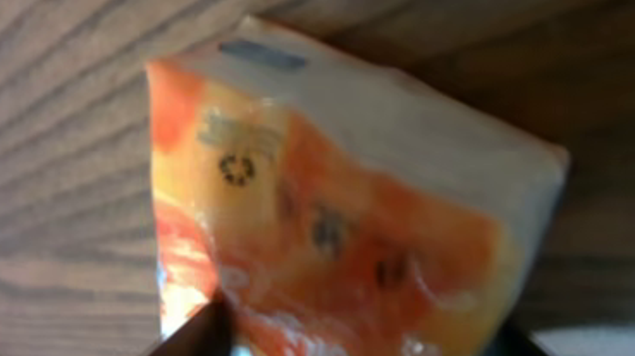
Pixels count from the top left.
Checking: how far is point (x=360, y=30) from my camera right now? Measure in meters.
Its depth is about 0.083 m.
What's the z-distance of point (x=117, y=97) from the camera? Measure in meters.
Around 0.116 m.
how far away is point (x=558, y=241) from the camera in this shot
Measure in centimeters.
8.6 cm or so.
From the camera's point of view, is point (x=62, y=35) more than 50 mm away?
yes
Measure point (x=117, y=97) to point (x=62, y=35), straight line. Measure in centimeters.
They're about 1.7 cm apart.
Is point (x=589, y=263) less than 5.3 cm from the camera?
no
